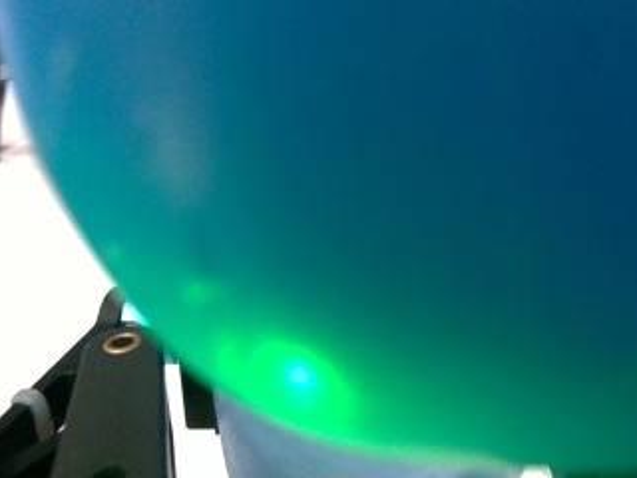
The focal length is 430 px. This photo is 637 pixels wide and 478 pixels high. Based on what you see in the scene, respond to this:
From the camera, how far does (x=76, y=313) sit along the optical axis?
9.52 inches

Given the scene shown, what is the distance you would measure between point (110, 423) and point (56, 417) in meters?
0.03

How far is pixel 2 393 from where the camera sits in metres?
0.21

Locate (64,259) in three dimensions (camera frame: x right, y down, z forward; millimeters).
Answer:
(-164, 14, 270)

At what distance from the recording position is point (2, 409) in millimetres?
204

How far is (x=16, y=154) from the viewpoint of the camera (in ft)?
1.14

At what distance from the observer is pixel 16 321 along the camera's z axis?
23.7cm

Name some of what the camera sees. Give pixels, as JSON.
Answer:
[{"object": "bottle", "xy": [419, 200]}]

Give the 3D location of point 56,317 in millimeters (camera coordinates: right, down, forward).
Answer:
(-151, 45, 240)

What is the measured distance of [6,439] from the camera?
0.07 meters

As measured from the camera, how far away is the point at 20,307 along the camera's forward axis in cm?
24.4

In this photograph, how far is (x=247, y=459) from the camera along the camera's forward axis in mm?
84
